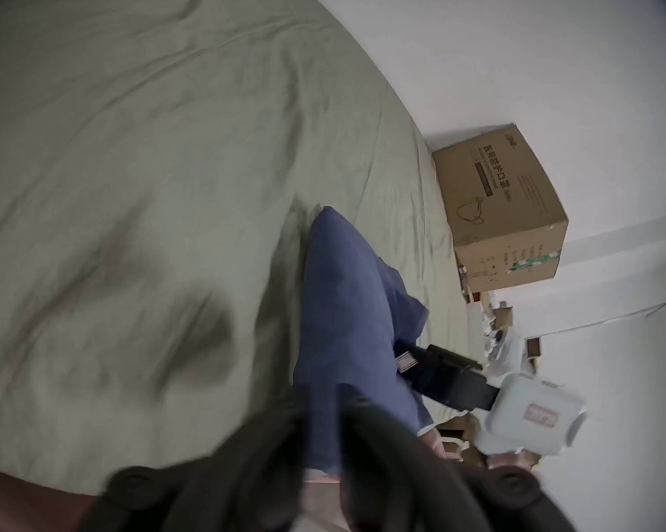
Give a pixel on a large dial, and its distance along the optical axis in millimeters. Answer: No large dial in view
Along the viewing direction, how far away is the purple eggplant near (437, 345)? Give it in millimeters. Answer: Not in the image
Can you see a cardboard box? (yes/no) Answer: Yes
